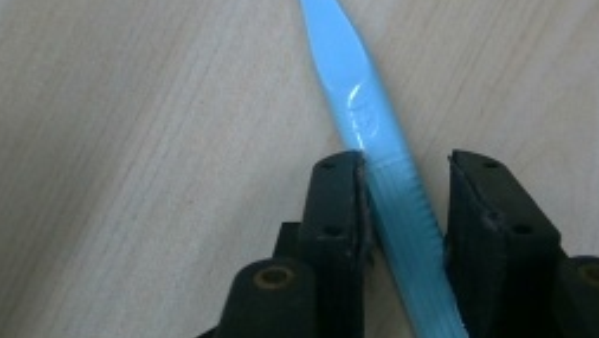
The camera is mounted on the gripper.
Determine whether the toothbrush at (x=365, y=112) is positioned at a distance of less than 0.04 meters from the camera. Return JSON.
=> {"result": false}
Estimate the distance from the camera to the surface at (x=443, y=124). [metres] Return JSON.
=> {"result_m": 0.112}
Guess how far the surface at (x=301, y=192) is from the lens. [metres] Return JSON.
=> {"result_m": 0.115}
